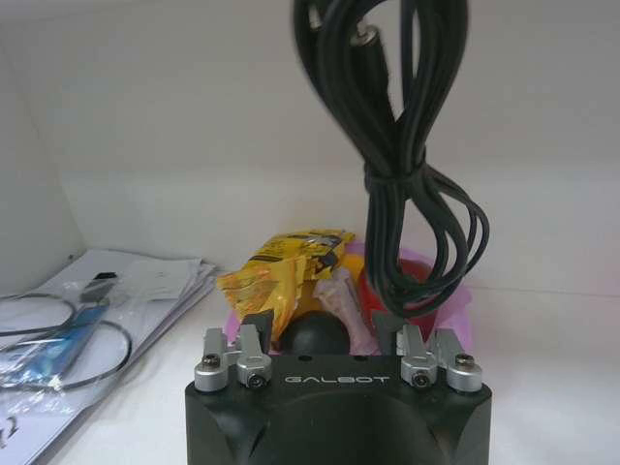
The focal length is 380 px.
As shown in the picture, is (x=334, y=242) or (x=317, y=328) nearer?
(x=317, y=328)

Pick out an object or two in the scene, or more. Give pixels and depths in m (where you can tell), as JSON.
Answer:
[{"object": "shallow pink dish", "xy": [455, 310], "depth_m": 0.328}, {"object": "yellow snack packet", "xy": [286, 277], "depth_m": 0.341}, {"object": "bundled black cord", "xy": [413, 193]}]

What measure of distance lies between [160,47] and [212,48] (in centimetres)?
6.3

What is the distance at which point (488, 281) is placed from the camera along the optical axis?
0.431 meters

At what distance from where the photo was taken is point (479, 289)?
1.428 feet

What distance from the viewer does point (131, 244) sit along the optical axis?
1.837ft

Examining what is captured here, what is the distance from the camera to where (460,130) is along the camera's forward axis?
0.366 metres

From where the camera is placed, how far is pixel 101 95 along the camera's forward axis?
458 mm

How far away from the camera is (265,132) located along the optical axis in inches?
16.61

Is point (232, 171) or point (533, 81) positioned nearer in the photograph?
point (533, 81)

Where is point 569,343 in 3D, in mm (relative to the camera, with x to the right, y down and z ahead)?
(243, 100, 347)

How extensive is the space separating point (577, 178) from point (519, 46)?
13.6 cm

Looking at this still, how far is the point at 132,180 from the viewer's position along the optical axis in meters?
0.505

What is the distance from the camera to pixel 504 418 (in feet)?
0.943

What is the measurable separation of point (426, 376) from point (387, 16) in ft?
1.076

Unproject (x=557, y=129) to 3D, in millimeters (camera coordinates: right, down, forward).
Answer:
(229, -96, 342)

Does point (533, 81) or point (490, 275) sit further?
point (490, 275)

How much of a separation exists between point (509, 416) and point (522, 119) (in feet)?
0.841
